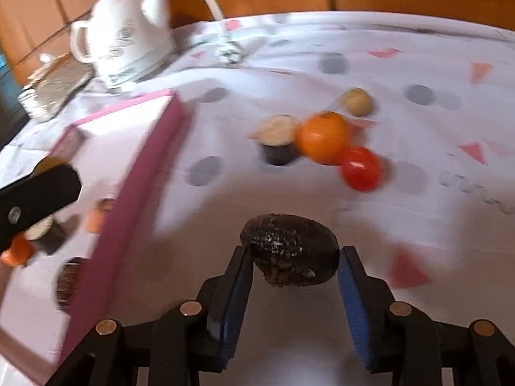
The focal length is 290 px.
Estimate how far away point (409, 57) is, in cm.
26.7
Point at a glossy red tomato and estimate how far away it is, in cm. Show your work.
Location: (362, 173)
Opposite edges: (344, 152), (377, 185)
Size in pixels = sqrt((377 - 344)^2 + (185 - 152)^2) = 47 px
Real size: about 3.0 cm
Distance from the camera = focal length * real size / size in pixels = 290 * 3.0 / 47 = 18.5 cm
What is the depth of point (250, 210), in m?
0.19
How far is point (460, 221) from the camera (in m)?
0.16
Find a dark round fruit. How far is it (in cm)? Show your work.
Location: (294, 250)
Opposite edges: (289, 214), (289, 284)
Size in pixels = 284 - 214 = 70 px
Real size: about 3.0 cm
Distance from the camera = focal length * real size / size in pixels = 290 * 3.0 / 70 = 12.4 cm
